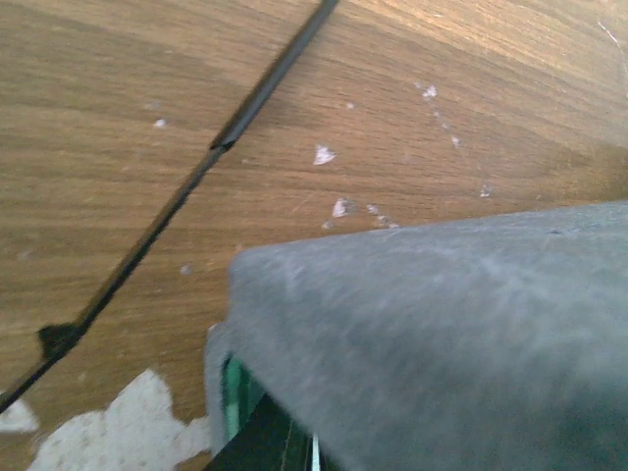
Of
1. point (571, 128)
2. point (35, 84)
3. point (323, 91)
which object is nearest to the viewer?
point (35, 84)

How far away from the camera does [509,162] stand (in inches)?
5.53

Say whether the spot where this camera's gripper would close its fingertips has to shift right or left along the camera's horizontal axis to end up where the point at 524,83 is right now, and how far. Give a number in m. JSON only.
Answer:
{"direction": "right", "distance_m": 0.079}

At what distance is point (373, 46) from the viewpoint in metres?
0.109

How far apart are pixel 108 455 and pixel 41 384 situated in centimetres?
2.0

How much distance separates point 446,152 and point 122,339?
0.107 m

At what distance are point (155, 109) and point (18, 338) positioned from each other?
0.052 meters

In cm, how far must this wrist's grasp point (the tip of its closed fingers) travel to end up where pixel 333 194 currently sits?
4.7

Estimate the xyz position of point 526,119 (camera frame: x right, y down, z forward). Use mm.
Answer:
(81, -46, 145)

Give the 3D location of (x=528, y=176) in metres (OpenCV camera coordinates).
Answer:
(0.083, -0.024, 0.146)

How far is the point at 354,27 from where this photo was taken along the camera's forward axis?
0.106 meters

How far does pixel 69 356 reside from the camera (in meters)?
0.075

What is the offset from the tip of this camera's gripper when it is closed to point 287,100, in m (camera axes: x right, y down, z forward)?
(-0.007, -0.069, 0.002)

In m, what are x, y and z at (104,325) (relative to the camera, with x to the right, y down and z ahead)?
(-0.043, 0.018, 0.078)

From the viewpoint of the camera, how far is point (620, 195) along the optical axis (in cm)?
18.1

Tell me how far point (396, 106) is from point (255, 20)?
47 mm

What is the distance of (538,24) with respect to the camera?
14.7 cm

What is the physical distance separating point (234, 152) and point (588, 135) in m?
0.161

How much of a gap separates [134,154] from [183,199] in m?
0.013

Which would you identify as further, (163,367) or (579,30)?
(579,30)

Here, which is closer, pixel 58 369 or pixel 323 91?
pixel 58 369

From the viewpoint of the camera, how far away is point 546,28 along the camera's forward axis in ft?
0.491

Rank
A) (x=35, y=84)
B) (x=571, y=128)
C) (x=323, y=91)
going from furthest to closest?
1. (x=571, y=128)
2. (x=323, y=91)
3. (x=35, y=84)

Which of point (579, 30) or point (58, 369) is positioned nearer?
point (58, 369)

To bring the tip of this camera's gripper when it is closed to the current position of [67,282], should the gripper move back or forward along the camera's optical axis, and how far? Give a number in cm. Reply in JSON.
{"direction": "back", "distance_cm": 2.0}

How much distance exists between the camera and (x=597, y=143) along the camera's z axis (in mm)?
170

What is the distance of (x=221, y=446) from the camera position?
85mm
